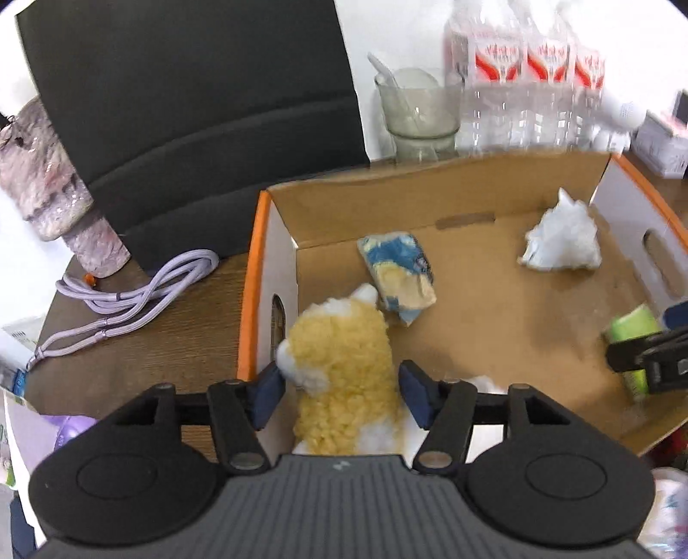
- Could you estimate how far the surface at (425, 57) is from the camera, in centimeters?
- 26.3 centimeters.
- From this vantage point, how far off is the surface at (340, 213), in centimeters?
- 25.4 centimeters.
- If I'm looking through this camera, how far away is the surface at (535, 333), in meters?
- 0.201 meters.
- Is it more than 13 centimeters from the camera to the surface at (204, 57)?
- Yes.
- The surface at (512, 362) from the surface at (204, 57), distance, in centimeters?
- 29.7 centimeters.
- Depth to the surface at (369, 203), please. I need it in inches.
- 9.8 inches.
